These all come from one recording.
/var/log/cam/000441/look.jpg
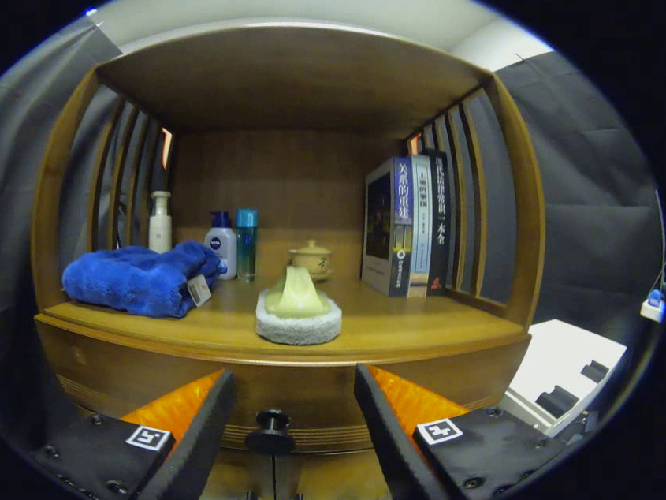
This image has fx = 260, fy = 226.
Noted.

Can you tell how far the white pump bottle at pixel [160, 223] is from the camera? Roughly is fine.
Approx. 0.41 metres.
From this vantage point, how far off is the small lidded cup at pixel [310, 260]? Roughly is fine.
Approx. 0.46 metres.
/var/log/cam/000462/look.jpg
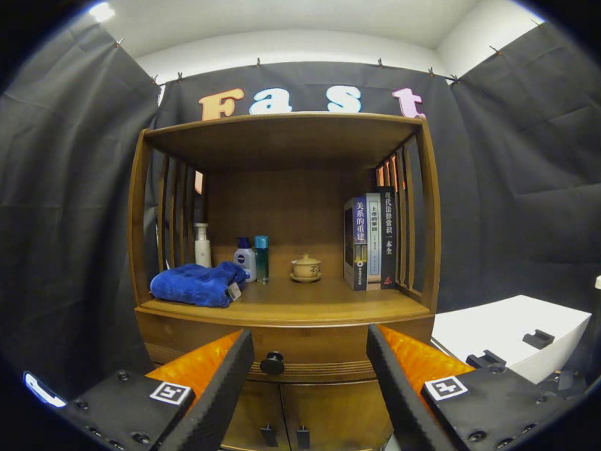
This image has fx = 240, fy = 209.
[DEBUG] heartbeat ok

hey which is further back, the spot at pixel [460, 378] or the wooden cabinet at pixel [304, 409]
The wooden cabinet at pixel [304, 409].
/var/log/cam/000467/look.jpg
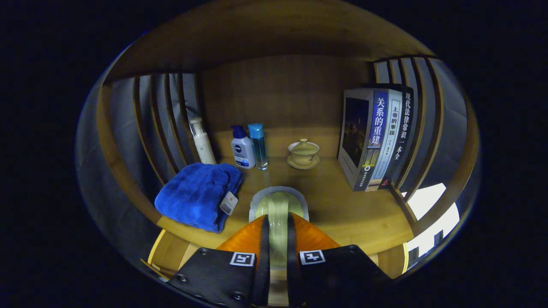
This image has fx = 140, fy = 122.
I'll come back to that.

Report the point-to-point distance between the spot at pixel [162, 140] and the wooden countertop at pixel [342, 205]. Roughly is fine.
Approx. 0.43 metres.
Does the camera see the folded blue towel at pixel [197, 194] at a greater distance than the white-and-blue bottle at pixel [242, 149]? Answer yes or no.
No.
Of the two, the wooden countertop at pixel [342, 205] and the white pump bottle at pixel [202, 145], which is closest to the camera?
The wooden countertop.
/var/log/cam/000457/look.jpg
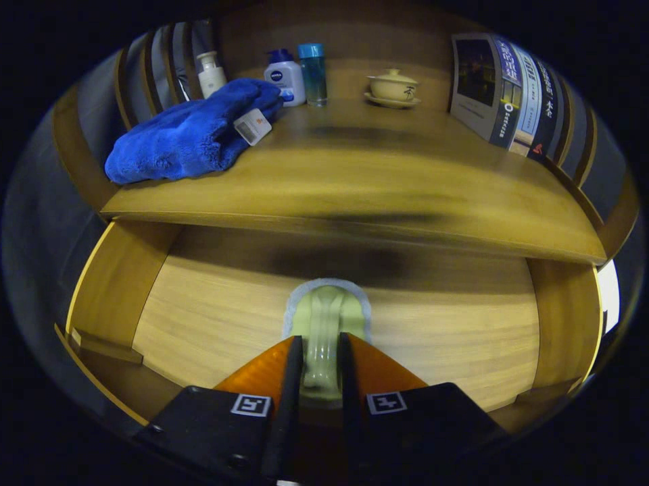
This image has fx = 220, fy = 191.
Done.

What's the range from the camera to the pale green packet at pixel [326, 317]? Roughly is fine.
Approx. 0.14 metres.
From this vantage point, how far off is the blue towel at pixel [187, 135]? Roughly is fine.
Approx. 0.12 metres.
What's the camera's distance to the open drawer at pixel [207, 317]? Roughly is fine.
Approx. 0.19 metres.
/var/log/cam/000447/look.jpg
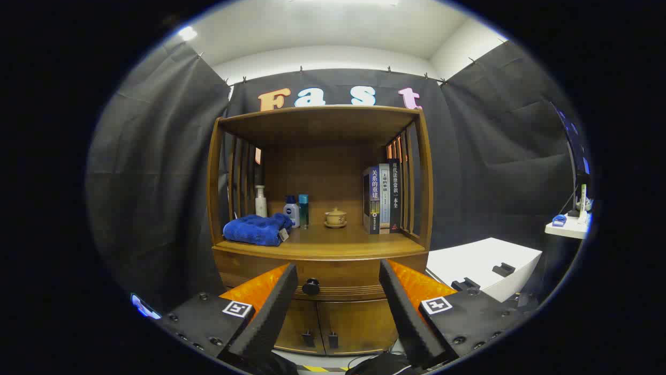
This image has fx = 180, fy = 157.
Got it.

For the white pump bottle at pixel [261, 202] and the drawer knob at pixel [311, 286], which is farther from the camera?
The white pump bottle.
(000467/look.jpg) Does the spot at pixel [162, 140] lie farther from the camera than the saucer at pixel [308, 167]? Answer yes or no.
No.
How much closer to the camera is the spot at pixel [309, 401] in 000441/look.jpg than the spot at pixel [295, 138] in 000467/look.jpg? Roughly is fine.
0.25 metres.
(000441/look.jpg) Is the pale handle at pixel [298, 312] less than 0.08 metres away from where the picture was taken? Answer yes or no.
No.
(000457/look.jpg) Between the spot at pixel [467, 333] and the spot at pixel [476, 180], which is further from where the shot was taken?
The spot at pixel [467, 333].
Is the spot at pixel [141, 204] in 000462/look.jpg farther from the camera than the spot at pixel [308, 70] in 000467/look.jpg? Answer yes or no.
Yes.
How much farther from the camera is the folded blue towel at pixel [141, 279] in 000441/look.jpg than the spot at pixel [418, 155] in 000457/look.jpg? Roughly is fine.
0.04 metres.
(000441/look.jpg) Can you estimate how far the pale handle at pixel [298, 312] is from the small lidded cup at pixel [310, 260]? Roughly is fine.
Approx. 0.27 metres.
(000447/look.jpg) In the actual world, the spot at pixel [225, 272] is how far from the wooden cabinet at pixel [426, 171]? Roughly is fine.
Approx. 0.60 metres.
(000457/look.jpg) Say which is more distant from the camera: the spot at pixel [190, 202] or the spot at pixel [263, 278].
The spot at pixel [263, 278].
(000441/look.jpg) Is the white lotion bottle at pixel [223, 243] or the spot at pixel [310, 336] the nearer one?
The spot at pixel [310, 336].
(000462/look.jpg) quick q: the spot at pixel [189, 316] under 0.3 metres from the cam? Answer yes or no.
No.
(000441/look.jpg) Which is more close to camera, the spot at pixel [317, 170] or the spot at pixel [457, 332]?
The spot at pixel [457, 332].
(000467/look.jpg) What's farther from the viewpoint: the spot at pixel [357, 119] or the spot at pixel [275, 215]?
The spot at pixel [357, 119].
